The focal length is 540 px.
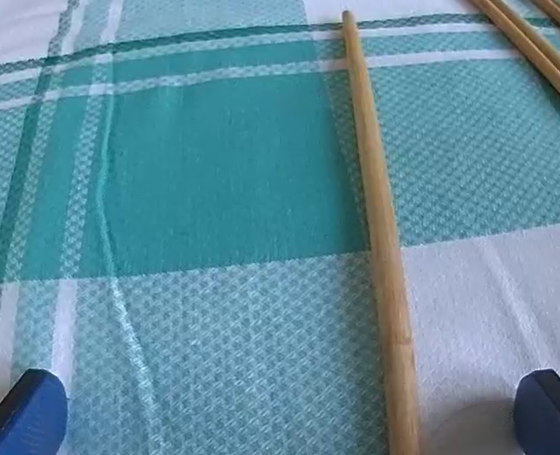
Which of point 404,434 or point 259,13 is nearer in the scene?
point 404,434

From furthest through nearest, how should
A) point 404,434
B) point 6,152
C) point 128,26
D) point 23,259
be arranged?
point 128,26 → point 6,152 → point 23,259 → point 404,434

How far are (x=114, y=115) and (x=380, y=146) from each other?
0.275 feet

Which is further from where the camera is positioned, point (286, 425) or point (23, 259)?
point (23, 259)

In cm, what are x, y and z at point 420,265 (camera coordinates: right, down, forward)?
(3.5, 0.9, 13.0)

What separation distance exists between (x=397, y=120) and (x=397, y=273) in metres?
0.055

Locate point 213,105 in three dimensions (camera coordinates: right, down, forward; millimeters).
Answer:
(-21, -38, 165)

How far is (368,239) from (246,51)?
0.085m

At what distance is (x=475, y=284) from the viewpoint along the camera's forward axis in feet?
0.412

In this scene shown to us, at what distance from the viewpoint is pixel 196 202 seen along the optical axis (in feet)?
0.470

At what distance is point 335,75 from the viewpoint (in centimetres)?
17.2

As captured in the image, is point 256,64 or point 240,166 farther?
point 256,64

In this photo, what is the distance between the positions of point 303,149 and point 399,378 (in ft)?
0.233

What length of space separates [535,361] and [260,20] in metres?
0.149

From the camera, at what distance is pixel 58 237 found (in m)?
0.137

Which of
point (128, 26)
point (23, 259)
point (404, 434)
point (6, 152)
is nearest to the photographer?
point (404, 434)

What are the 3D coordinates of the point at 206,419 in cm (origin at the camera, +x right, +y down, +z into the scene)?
(-1.6, 4.1, 10.9)

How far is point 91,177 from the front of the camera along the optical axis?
149 millimetres

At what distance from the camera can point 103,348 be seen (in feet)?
0.392

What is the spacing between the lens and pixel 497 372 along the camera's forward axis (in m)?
0.112

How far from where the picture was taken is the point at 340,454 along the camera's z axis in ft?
0.343

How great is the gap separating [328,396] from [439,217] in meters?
0.056

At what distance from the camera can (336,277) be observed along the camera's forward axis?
5.08 inches
